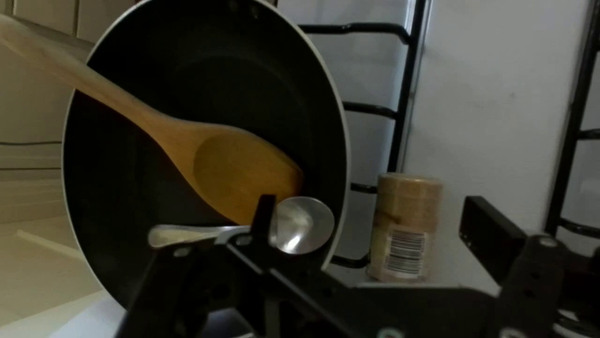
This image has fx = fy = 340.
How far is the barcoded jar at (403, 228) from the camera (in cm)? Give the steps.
True size ≈ 4.3 cm
Opposite edges: (372, 224), (434, 233)
Size in the image = √((434 - 372)² + (233 - 224)²) = 63 px
Depth = focal length × true size / size in the image = 340 × 4.3 / 63 = 23.2 cm
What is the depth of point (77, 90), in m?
0.300
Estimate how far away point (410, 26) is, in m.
0.276
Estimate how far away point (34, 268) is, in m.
0.866
